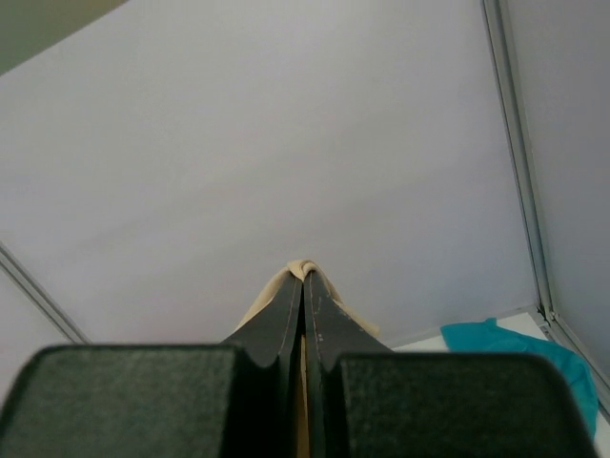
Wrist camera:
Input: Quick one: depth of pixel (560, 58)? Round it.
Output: ~54 cm
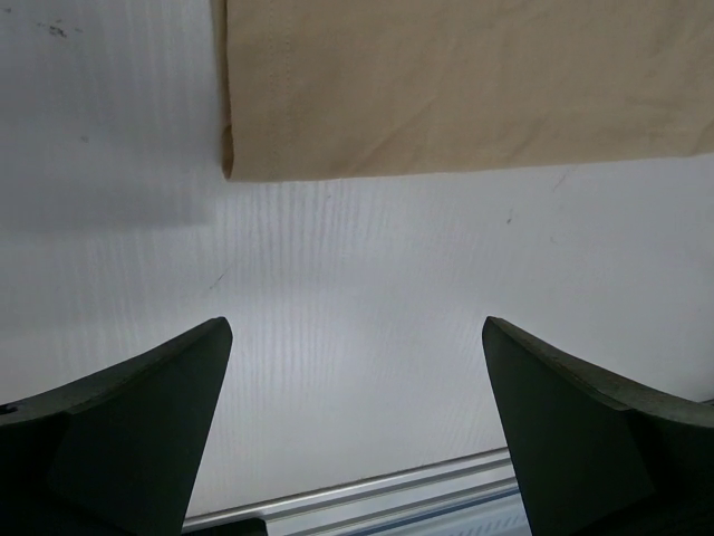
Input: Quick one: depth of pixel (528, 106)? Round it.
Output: ~20 cm
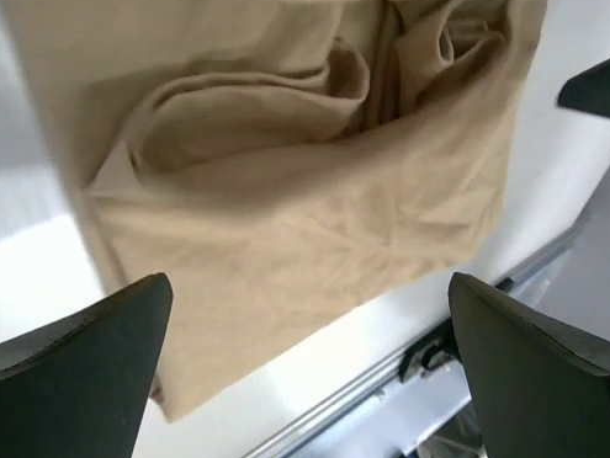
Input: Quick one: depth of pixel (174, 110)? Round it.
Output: ~16 cm
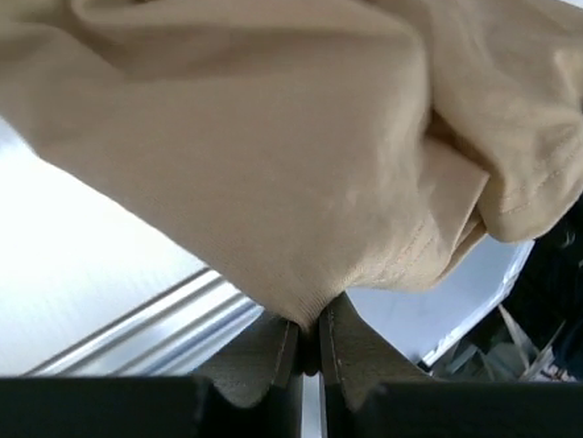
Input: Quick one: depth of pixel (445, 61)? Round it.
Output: ~18 cm
